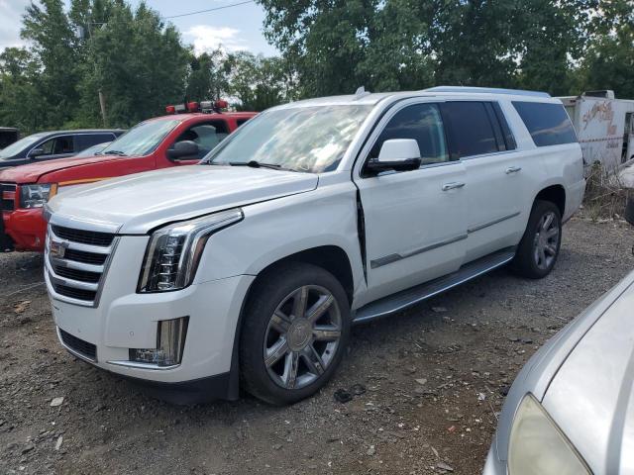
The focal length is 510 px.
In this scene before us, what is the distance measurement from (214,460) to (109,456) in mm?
567

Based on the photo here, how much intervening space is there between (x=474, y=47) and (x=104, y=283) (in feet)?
54.7

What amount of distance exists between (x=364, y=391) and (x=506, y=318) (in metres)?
1.75

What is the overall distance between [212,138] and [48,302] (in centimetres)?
297

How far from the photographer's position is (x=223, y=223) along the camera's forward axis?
2605 millimetres

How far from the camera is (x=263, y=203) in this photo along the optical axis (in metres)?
2.84

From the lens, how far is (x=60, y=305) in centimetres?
281

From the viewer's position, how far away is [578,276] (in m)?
5.40

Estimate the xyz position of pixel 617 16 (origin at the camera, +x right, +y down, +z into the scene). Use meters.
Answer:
(11.35, -8.36, 19.30)

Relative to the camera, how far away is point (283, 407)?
119 inches

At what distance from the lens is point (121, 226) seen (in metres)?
2.55

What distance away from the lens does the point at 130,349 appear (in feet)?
8.42

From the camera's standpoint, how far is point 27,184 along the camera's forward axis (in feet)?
17.5

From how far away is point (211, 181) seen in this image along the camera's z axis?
317 cm

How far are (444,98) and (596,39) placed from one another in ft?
77.4

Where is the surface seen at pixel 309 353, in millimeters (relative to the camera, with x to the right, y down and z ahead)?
(-45, 706, 3100)

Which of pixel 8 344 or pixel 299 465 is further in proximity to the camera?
pixel 8 344

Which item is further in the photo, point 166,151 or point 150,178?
point 166,151

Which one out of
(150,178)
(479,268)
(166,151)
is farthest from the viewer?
(166,151)

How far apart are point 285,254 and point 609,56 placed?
28620 millimetres

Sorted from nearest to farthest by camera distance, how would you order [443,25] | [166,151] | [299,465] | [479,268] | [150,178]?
1. [299,465]
2. [150,178]
3. [479,268]
4. [166,151]
5. [443,25]

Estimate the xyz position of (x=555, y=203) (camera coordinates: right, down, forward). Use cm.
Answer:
(255, -37, 546)

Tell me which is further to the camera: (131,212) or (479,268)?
(479,268)
